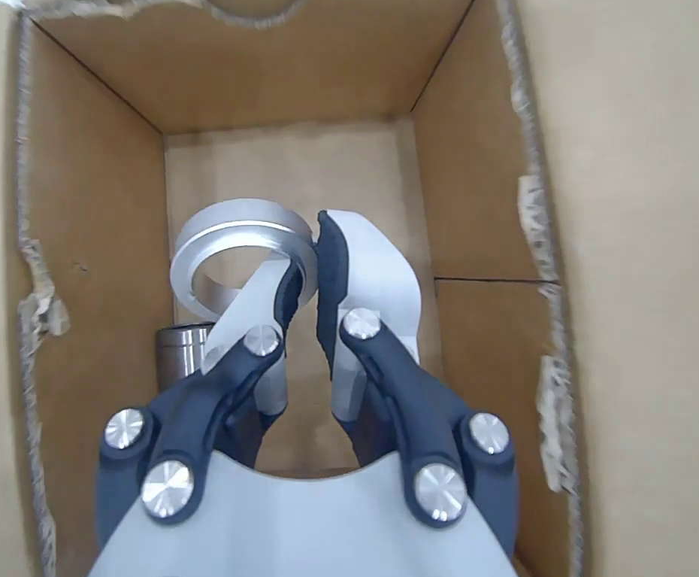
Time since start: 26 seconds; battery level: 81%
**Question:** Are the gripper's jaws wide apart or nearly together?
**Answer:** Nearly closed, with a small gap

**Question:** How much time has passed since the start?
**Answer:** 26 seconds have passed since the start.

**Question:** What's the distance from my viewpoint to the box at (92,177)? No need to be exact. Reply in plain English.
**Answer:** 186 mm, roughly.

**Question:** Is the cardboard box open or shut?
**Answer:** Open

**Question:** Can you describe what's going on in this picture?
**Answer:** A robotic gripper with light grey and dark blue parts is reaching down into a cardboard box. One of its fingers overlaps a silver ring in the view, and a shiny metal cylindrical object sits beside it, partly hidden by the gripper.

